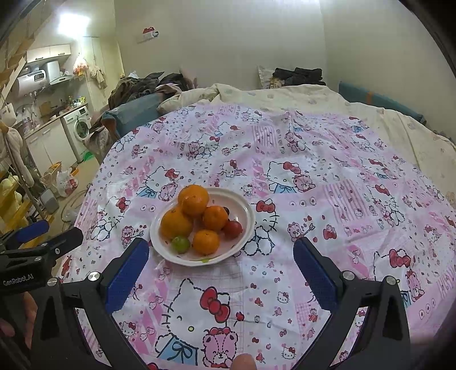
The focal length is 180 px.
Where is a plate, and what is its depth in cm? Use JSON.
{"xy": [241, 212], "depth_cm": 33.9}
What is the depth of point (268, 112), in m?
0.810
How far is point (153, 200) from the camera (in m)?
0.390
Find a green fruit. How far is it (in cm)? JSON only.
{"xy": [181, 244], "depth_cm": 28.2}
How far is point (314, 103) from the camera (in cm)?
93.5
